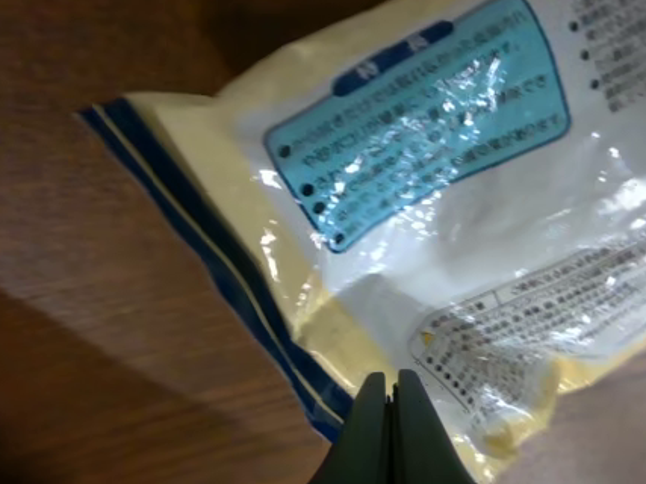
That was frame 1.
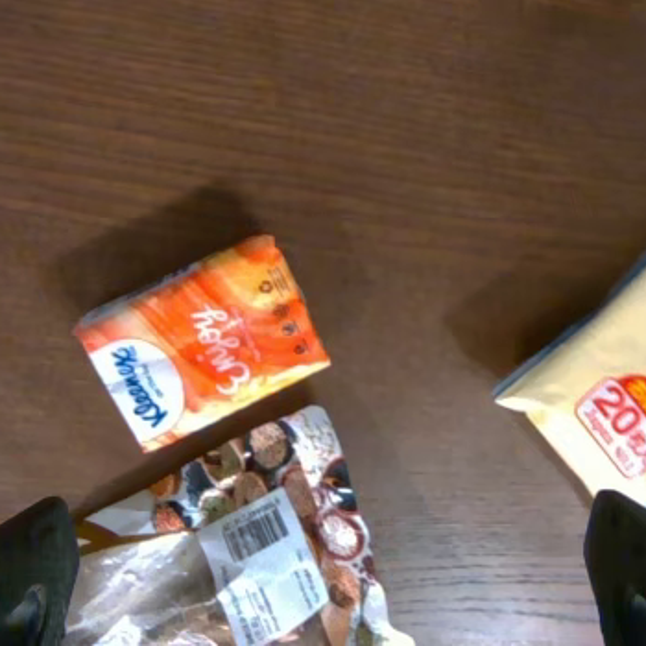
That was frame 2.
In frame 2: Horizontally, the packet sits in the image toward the left.
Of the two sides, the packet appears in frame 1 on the right.
